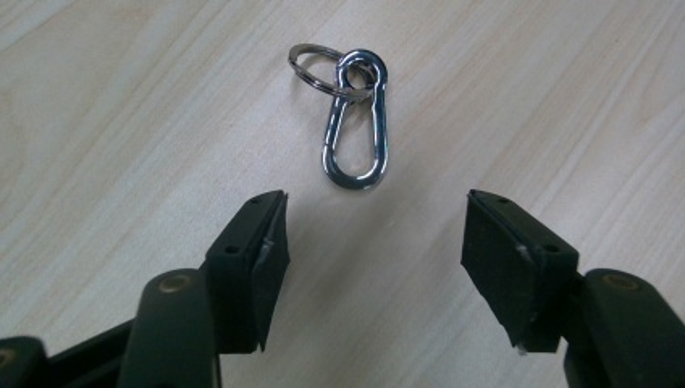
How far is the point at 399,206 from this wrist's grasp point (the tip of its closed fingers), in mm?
19

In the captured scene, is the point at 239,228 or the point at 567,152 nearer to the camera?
the point at 239,228

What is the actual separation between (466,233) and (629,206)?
3.49 inches

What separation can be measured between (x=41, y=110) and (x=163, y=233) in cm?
5.9

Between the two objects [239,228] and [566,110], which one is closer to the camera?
[239,228]

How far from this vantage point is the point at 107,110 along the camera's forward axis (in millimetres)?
120

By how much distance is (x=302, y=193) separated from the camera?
0.12 meters

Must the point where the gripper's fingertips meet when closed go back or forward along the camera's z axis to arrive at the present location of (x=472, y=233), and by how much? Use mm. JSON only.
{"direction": "back", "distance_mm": 20}

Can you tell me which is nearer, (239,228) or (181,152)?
(239,228)

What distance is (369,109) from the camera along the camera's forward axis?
0.13 meters

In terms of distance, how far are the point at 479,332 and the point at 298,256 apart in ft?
0.23

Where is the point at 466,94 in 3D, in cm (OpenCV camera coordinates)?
(4.7, -3.8, 13.4)

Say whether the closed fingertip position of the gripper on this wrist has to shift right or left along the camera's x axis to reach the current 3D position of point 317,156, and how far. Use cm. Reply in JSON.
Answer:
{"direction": "left", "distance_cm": 1.9}

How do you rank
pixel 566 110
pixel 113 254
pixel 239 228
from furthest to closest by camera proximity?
1. pixel 566 110
2. pixel 113 254
3. pixel 239 228

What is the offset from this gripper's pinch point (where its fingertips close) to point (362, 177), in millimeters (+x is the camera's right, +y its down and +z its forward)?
(-2, -14, 12)

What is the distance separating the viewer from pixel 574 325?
0.07m

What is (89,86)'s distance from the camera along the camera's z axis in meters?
0.12

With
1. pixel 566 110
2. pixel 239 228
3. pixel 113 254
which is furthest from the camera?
pixel 566 110

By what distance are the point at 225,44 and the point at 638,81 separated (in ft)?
0.54

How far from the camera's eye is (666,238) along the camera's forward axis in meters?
0.14

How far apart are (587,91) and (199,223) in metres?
0.16

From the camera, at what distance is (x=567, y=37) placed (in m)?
0.14

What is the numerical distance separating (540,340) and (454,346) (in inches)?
2.37

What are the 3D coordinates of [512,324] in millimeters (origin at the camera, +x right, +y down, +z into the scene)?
(37, 28, 76)

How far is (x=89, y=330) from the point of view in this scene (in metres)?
0.12

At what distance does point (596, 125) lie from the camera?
139 millimetres

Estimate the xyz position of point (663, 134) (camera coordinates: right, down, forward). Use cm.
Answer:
(13.0, -2.4, 14.2)
